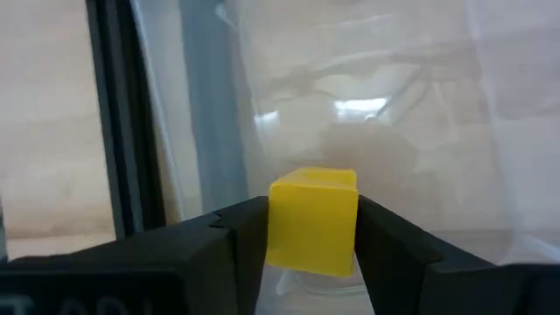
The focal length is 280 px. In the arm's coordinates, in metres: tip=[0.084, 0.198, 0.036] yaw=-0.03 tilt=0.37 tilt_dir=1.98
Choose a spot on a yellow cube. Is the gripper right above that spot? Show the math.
Yellow cube: at (314, 214)
Spot straight below the gripper: (309, 209)
Error right in the picture ≈ 0.003 m
Error up in the picture ≈ 0.001 m
Picture right, in the arm's axes = (cos(yaw), sin(yaw)) = (cos(-0.03), sin(-0.03)) = (1.000, -0.030)
Picture up, in the arm's axes = (-sin(yaw), cos(yaw)) = (0.030, 1.000)
Move = error right * picture right + error up * picture up = 0.003 * (1.000, -0.030) + 0.001 * (0.030, 1.000) = (0.003, 0.001) m
Goal = tip + move = (0.084, 0.198) + (0.003, 0.001) = (0.087, 0.199) m
Length of the move = sqrt(0.003^2 + 0.001^2) = 0.003 m
Lined up (within 0.02 m)? 0.003 < 0.02, so yes
